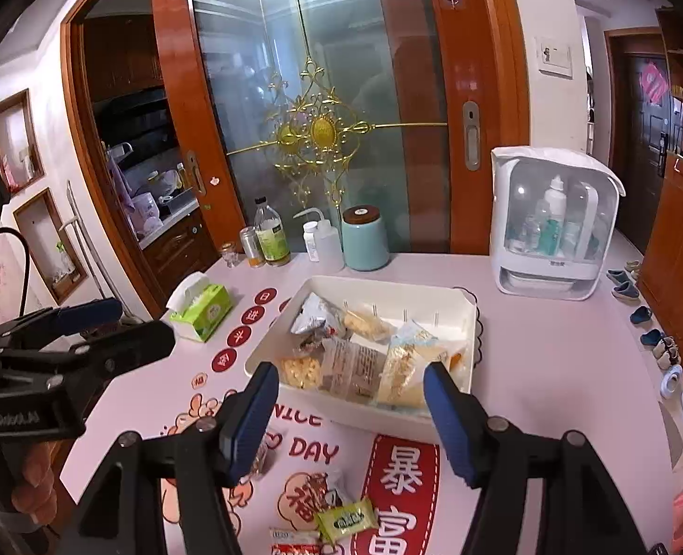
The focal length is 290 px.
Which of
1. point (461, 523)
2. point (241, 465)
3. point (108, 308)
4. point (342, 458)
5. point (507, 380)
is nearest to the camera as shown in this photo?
point (241, 465)

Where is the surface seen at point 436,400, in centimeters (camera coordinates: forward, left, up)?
(9.7, -3.6, -4.6)

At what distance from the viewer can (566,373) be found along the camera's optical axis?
1.163 feet

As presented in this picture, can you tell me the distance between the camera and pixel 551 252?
1.469 feet

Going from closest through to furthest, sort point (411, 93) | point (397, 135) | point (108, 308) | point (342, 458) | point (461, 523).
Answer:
1. point (108, 308)
2. point (461, 523)
3. point (342, 458)
4. point (411, 93)
5. point (397, 135)

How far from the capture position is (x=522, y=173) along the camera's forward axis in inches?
16.24

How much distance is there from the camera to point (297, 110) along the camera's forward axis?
625mm

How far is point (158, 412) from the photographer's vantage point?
43.0 cm

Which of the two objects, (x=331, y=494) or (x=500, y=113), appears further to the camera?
(x=500, y=113)

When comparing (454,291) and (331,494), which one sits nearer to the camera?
(331,494)

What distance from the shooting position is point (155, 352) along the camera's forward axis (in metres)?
0.107

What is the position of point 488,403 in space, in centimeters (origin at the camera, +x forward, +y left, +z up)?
(35.9, -21.9, -18.7)

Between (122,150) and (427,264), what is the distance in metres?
1.572

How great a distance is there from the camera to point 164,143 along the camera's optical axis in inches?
71.07

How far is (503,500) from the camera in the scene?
0.043 m

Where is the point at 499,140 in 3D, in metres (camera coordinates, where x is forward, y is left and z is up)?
(0.515, -0.346, 0.309)

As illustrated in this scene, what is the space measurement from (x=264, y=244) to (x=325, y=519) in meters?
0.649

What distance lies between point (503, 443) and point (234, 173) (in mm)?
872

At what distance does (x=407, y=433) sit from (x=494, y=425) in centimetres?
29.7

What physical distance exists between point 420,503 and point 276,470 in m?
0.203

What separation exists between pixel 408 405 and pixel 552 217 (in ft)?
1.427

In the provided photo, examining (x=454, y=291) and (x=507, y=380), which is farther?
(x=454, y=291)

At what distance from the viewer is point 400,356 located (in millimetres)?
422
